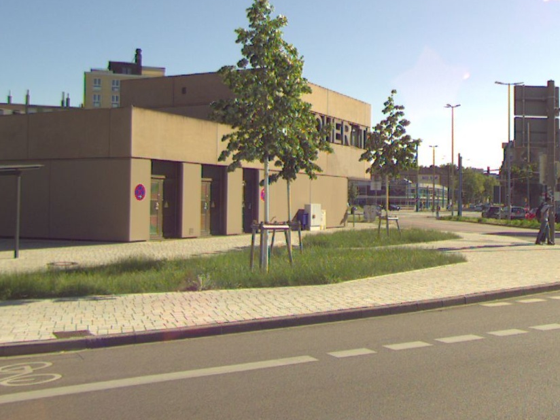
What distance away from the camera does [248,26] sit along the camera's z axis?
44.7 feet

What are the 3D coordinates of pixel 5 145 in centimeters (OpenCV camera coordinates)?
(-1042, -242, 2658)

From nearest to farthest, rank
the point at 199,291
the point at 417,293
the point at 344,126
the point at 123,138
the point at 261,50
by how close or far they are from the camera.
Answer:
the point at 417,293 → the point at 199,291 → the point at 261,50 → the point at 123,138 → the point at 344,126

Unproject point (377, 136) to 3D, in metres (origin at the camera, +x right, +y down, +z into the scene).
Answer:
(3.88, -2.80, 26.21)

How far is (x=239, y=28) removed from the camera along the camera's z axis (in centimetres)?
1379

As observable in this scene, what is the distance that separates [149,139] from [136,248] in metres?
6.96

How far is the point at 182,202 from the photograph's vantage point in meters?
26.4

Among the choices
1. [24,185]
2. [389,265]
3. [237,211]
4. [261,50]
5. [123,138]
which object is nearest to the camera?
[261,50]

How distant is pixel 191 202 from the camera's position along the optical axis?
26.7m

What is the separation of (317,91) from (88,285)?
2656 cm

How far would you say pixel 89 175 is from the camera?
2459 cm

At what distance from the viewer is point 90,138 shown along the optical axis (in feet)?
80.6

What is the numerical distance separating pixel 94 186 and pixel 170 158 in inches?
124

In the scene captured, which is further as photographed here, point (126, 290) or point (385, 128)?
point (385, 128)

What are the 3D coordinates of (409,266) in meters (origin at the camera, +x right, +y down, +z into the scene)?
(2.86, 1.19, 14.59)

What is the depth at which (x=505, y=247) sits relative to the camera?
66.4ft

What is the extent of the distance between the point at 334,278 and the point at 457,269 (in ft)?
8.85

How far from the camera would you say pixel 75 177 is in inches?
982

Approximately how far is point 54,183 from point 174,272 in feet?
46.5

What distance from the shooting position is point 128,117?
77.9 ft

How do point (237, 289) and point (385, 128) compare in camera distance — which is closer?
point (237, 289)

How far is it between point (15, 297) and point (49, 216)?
15.5 m
